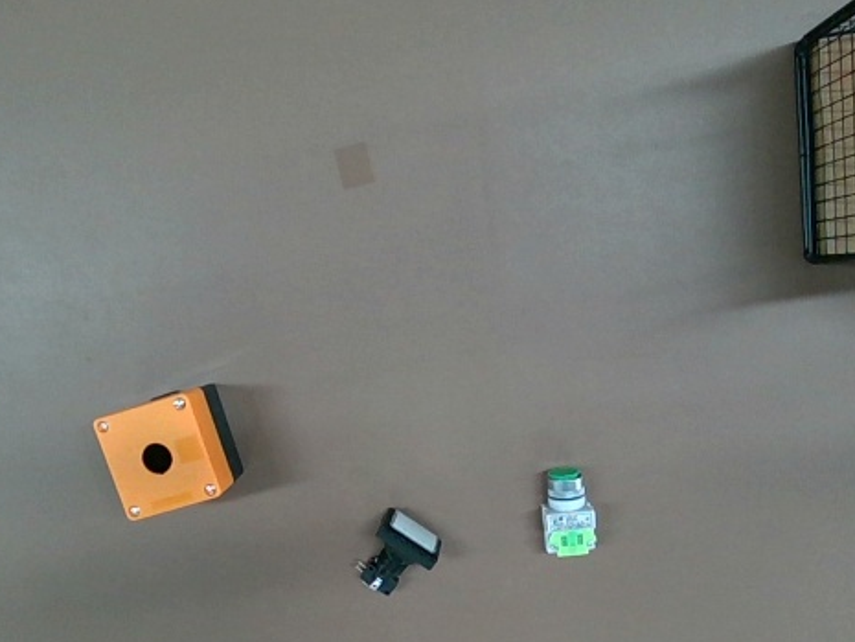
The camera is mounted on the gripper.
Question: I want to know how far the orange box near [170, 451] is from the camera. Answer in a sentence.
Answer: Along the camera's viewing axis, the orange box near [170, 451] is 49.6cm out.

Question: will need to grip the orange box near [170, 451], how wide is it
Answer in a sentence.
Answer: The estimated width of the orange box near [170, 451] is 8.7cm.

